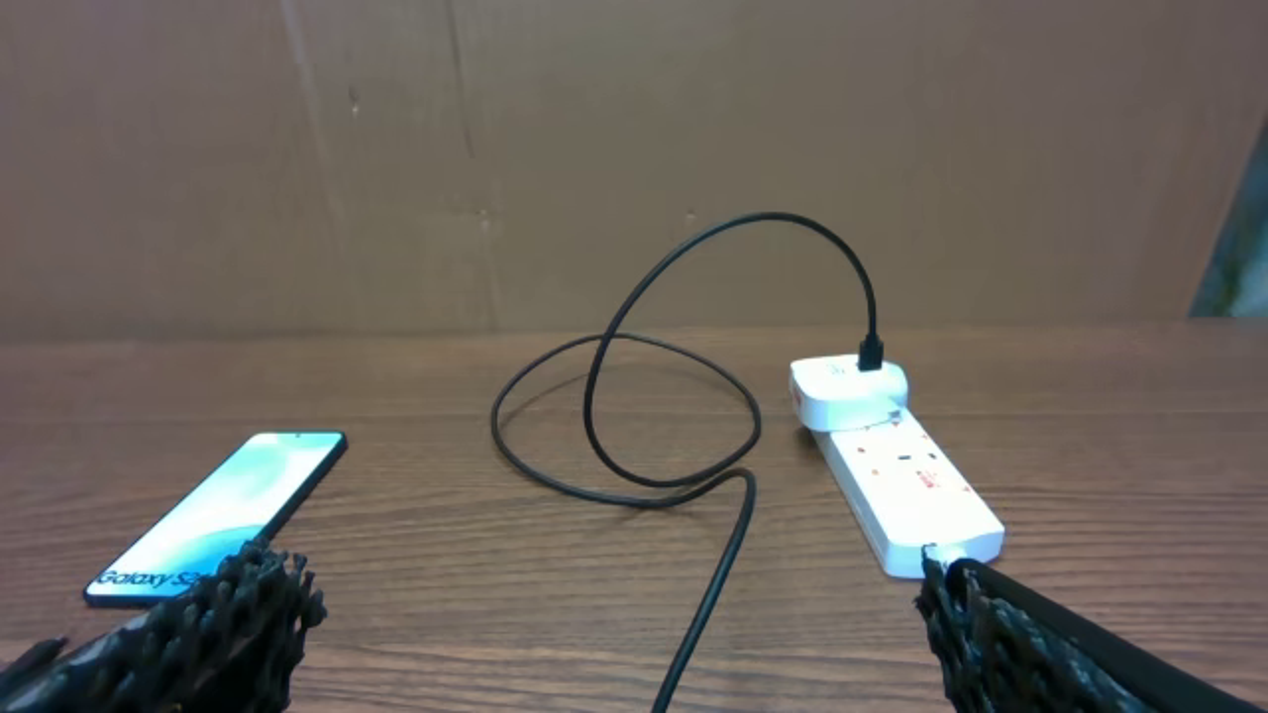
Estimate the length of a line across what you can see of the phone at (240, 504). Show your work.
True span ≈ 15.7 cm
Edge pixels: (130, 606), (321, 431)
Span in the image = √((321 - 130)² + (606 - 431)²) = 259 px
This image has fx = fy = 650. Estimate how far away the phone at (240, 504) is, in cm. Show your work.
Depth = focal length · true span / span in the image = 650 · 15.7 / 259 = 39.4 cm
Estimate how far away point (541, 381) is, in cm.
54.6
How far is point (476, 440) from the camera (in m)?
0.467
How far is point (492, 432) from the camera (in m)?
0.465
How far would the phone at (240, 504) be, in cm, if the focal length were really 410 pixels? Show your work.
Depth = focal length · true span / span in the image = 410 · 15.7 / 259 = 24.9 cm
